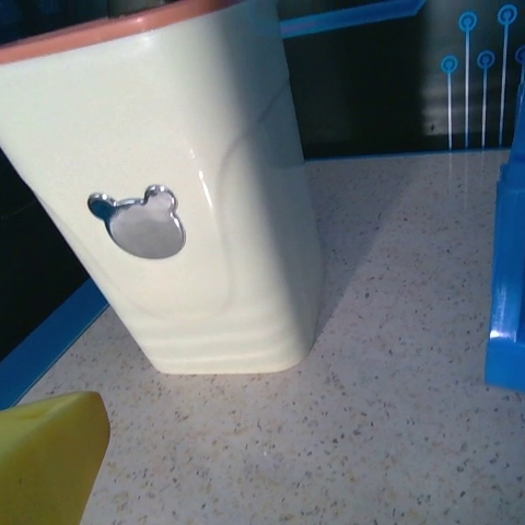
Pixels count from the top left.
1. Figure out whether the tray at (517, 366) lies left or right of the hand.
Right, that's it.
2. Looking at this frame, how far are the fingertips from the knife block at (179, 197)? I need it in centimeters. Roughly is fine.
Looks like 14 centimeters.
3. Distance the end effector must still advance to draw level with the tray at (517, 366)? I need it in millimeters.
82 millimeters in the pointing direction.
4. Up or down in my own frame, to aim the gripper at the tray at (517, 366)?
It's down in the gripper's frame.
